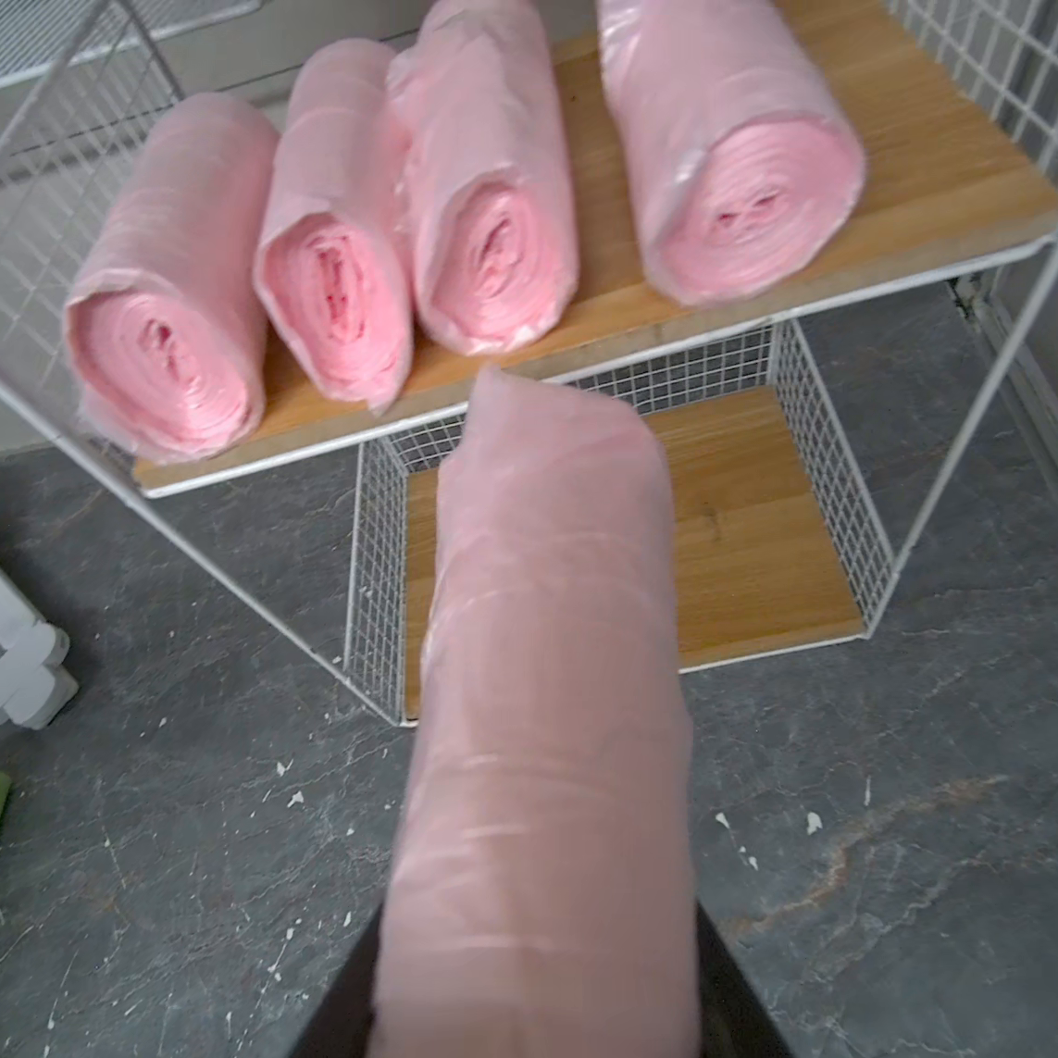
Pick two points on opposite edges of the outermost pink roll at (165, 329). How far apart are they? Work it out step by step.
Real span ≈ 12.6 cm
Edge pixels: (159, 460), (176, 107)
Span in the image = √((176 − 159)² + (460 − 107)²) = 353 px
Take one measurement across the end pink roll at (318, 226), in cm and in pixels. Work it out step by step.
Real span ≈ 3.4 cm
Edge pixels: (262, 228), (401, 224)
Span in the image = √((401 − 262)² + (228 − 224)²) = 139 px
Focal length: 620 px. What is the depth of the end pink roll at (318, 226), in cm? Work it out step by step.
Distance = focal length × real span / span in the image = 620 × 3.4 / 139 = 15.2 cm
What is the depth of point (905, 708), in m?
0.353
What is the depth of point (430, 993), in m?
0.066
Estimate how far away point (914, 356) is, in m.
0.465
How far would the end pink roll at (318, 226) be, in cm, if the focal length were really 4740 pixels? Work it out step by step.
Distance = focal length × real span / span in the image = 4740 × 3.4 / 139 = 115.9 cm
